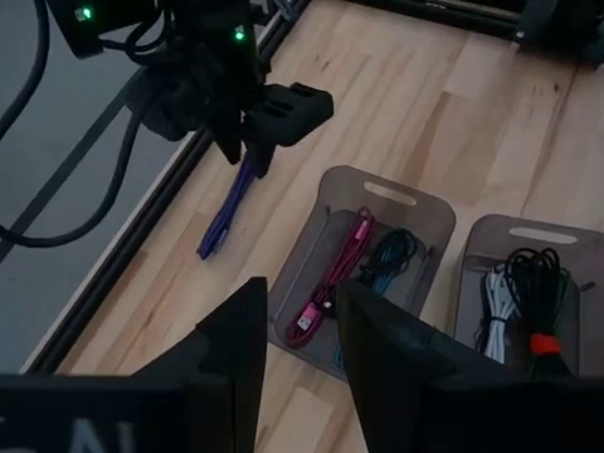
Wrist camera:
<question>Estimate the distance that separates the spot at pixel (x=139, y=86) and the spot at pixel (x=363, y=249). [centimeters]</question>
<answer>approximately 28.8 cm</answer>
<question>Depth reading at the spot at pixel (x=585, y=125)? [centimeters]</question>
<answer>approximately 52.9 cm</answer>
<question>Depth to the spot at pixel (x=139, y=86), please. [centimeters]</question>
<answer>approximately 28.1 cm</answer>
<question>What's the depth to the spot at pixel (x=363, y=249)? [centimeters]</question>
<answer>approximately 46.4 cm</answer>
